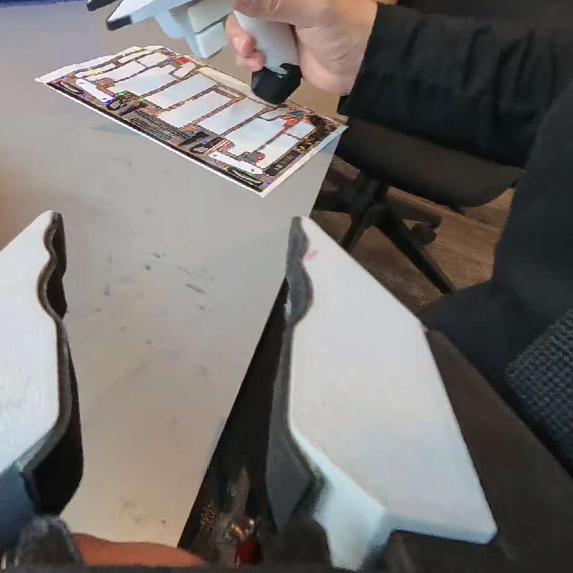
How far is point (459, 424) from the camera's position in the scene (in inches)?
3.22

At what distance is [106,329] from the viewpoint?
0.20 metres

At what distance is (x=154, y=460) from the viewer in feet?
0.56

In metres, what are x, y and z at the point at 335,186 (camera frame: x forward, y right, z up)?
(1.620, 0.133, 0.320)

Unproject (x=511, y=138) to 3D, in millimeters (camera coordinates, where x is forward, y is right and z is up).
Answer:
(378, 146, 104)

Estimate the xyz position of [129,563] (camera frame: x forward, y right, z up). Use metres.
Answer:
(0.109, -0.036, -0.062)

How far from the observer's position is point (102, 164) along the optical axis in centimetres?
28.6

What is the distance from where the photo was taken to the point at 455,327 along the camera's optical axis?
0.28m

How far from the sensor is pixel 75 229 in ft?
0.78

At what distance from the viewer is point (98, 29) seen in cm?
44.6

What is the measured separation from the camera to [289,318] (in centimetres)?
10.7

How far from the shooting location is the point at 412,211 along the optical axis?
151.6cm
